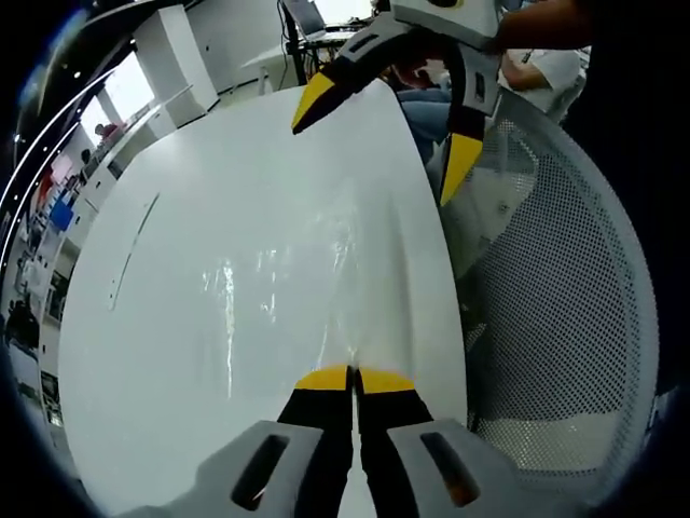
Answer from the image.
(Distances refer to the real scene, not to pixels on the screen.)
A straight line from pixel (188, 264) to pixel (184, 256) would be 2.2 cm long.
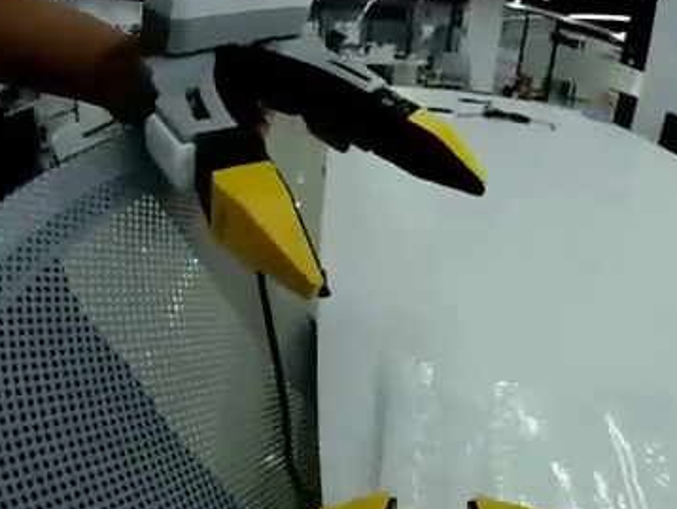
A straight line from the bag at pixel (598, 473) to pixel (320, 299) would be 21.6 cm long.
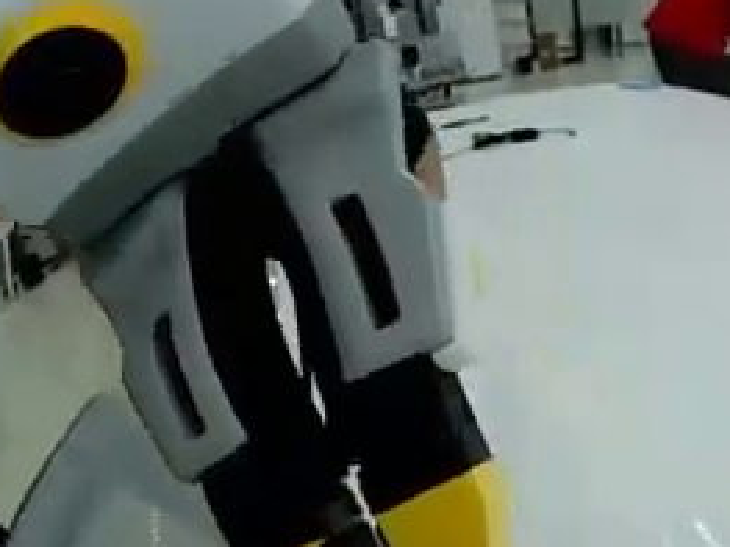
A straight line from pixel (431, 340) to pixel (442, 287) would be 1.0 cm long.
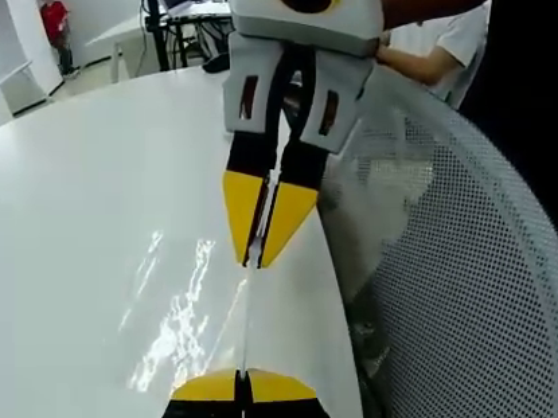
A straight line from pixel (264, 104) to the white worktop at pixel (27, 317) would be 34.0 cm long.
